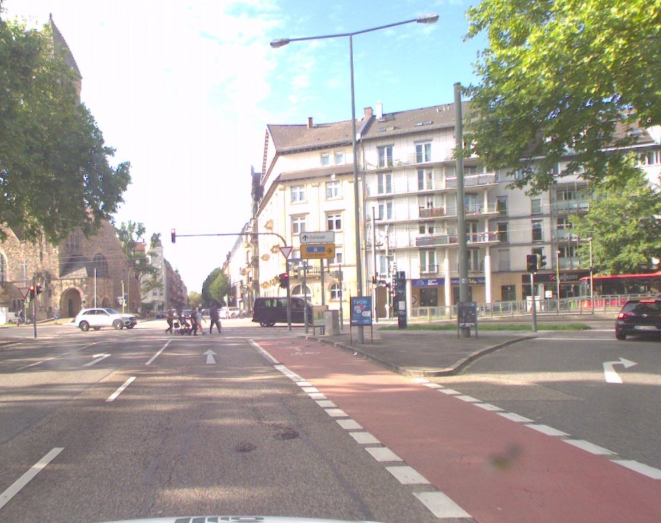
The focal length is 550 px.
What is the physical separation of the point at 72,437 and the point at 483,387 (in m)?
6.98

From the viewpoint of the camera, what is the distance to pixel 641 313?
20.6 metres

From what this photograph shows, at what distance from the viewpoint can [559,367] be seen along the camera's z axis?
13058 millimetres

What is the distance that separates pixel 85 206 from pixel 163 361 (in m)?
20.7

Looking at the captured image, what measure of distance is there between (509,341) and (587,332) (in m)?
6.83

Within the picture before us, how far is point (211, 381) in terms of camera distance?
10.6 m

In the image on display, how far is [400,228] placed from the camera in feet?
199

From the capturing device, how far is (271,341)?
21.9 metres

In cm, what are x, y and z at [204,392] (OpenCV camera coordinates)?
(-223, 225, 929)

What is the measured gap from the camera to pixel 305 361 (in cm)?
1486

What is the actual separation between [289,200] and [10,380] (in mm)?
53018

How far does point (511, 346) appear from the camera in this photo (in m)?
18.2

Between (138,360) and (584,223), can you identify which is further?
(584,223)

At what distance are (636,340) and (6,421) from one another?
19530mm

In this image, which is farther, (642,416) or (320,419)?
(642,416)

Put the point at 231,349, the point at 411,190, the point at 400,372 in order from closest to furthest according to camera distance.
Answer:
the point at 400,372, the point at 231,349, the point at 411,190

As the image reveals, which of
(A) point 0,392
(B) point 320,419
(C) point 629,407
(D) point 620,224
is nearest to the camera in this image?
(B) point 320,419

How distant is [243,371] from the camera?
12.5 m

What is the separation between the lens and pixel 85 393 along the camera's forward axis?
8.86 metres

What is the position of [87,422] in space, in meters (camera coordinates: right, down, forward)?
(-3.20, 2.08, 6.66)

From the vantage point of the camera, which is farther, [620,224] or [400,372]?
[620,224]

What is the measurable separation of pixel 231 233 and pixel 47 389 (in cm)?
2231

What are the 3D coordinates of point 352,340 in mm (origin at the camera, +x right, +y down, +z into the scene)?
(560, 2631, 18879)
